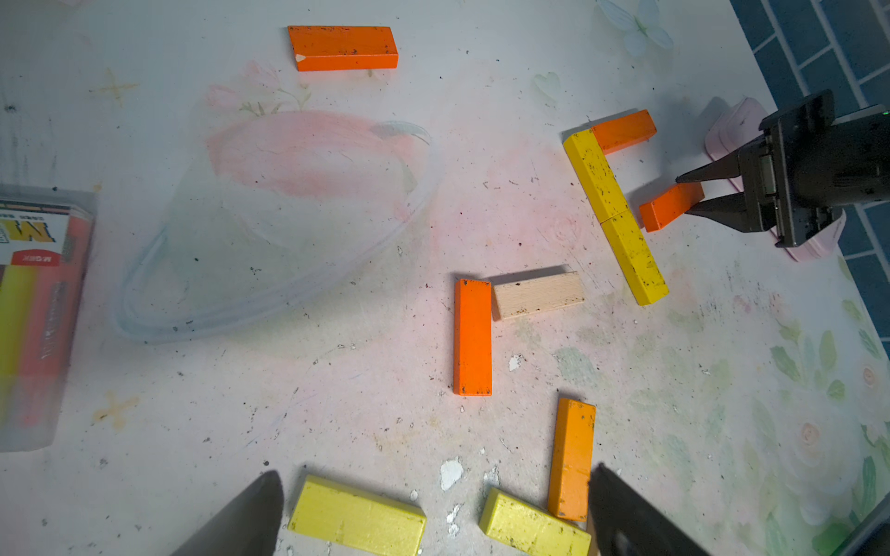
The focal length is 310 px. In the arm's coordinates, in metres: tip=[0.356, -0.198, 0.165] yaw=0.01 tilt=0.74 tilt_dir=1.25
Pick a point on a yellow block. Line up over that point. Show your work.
Yellow block: at (353, 518)
Where the gripper would land: (380, 409)
Gap right in the picture ≈ -0.017 m
Gap up in the picture ≈ -0.064 m
Picture right, in the arm's axes = (cos(yaw), sin(yaw)) = (cos(0.01), sin(0.01)) = (1.000, 0.010)
Picture up, in the arm's axes = (-sin(yaw), cos(yaw)) = (-0.010, 1.000)
Move = gap right × picture right + gap up × picture up = -0.017 × (1.000, 0.010) + (-0.064) × (-0.010, 1.000) = (-0.016, -0.064) m
New position = tip + move = (0.356, -0.198) + (-0.016, -0.064) = (0.340, -0.262) m
Length of the move = √((-0.016)² + (-0.064)²) = 0.066 m
Lined up already (within 0.02 m)? 0.066 ≥ 0.02, so no
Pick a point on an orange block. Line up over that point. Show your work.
Orange block: at (326, 47)
Where the gripper would land: (380, 409)
Gap right in the picture ≈ -0.057 m
Gap up in the picture ≈ 0.277 m
Picture right, in the arm's axes = (cos(yaw), sin(yaw)) = (cos(0.01), sin(0.01)) = (1.000, 0.010)
Picture up, in the arm's axes = (-sin(yaw), cos(yaw)) = (-0.010, 1.000)
Move = gap right × picture right + gap up × picture up = -0.057 × (1.000, 0.010) + 0.277 × (-0.010, 1.000) = (-0.060, 0.276) m
New position = tip + move = (0.356, -0.198) + (-0.060, 0.276) = (0.296, 0.078) m
Length of the move = √((-0.060)² + 0.276²) = 0.282 m
Lined up already (within 0.02 m)? 0.282 ≥ 0.02, so no
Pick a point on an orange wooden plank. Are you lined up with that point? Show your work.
Orange wooden plank: at (663, 211)
Where the gripper would land: (380, 409)
Gap right in the picture ≈ 0.274 m
Gap up in the picture ≈ 0.172 m
Picture right, in the arm's axes = (cos(yaw), sin(yaw)) = (cos(0.01), sin(0.01)) = (1.000, 0.010)
Picture up, in the arm's axes = (-sin(yaw), cos(yaw)) = (-0.010, 1.000)
Move = gap right × picture right + gap up × picture up = 0.274 × (1.000, 0.010) + 0.172 × (-0.010, 1.000) = (0.272, 0.175) m
New position = tip + move = (0.356, -0.198) + (0.272, 0.175) = (0.628, -0.023) m
Length of the move = √(0.272² + 0.175²) = 0.323 m
Lined up (within 0.02 m)? 0.323 ≥ 0.02, so no
